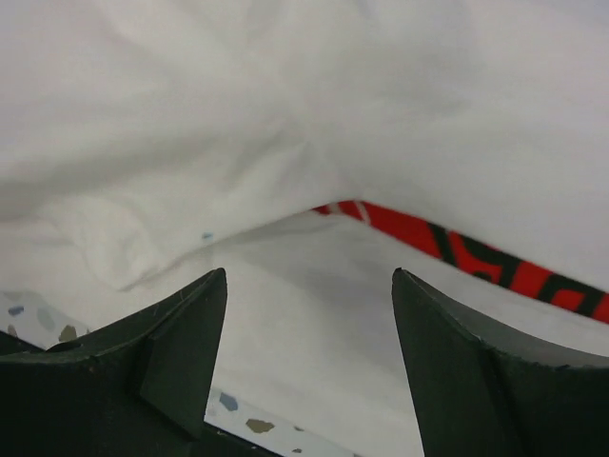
Q: How far are the surface at (2, 208) and the surface at (91, 426) from each other, in centimeters? Roughly is fine.
A: Around 26 cm.
Q: Length of the straight line joining the surface at (507, 341) and the surface at (269, 135), in centimeters? Roughly is fine.
A: It comes to 15 cm.
Q: Okay, the surface at (500, 415) versus the surface at (2, 208): which one's closer to the camera?
A: The surface at (500, 415) is closer.
Q: If I'm looking through this camera, how far away is the surface at (91, 426), in centimeters? Roughly is fine.
A: Looks like 6 cm.
Q: Need depth of the surface at (269, 135) from the camera. Measure in centimeters. Roughly is fine.
A: Maybe 19 cm.
Q: which of the surface at (95, 26) and the surface at (507, 341) does the camera see from farther away
A: Probably the surface at (95, 26).
Q: What's the camera depth reading for the surface at (374, 116), in centimeters? Roughly is fine.
A: It's roughly 18 cm from the lens.
